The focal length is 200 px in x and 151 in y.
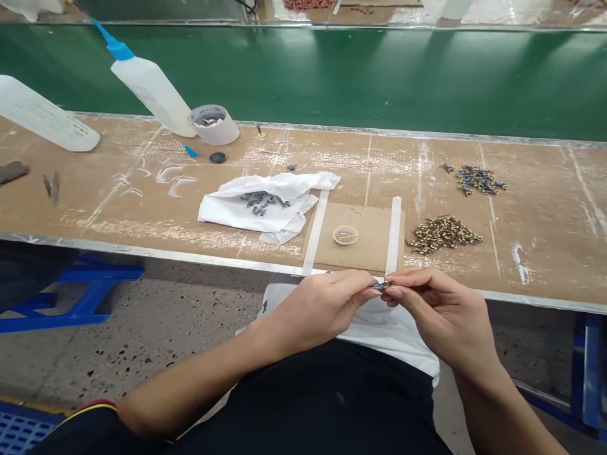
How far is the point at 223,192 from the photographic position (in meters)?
0.36

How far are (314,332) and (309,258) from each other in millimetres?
163

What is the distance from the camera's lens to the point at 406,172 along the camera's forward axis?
0.38 meters

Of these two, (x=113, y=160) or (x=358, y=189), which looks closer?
(x=358, y=189)

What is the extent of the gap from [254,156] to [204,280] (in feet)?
3.13

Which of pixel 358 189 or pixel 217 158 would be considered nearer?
pixel 358 189

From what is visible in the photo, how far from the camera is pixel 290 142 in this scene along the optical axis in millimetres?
437

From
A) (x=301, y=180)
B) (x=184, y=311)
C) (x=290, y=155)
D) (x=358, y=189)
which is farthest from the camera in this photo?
(x=184, y=311)

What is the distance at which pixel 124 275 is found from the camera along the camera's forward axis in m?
1.14

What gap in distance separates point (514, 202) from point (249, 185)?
18.43 inches

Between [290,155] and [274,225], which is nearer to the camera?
[274,225]

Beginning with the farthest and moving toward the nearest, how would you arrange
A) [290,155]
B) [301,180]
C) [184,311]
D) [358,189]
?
[184,311] > [290,155] > [358,189] > [301,180]

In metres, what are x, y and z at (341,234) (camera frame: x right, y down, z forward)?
(0.063, 0.015, 0.324)

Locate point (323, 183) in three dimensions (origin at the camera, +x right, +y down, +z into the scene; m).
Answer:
(0.037, -0.105, 0.356)

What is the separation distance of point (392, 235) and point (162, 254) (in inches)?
15.60

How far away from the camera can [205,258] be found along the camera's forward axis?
0.34 m

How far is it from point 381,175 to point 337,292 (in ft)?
1.06

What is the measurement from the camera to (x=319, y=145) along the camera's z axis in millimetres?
428

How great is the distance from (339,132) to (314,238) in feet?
1.08

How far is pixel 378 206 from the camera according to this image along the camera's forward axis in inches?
14.04

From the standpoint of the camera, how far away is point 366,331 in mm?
359

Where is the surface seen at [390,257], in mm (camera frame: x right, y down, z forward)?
(141, 65, 317)

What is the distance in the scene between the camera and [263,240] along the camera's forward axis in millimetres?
349
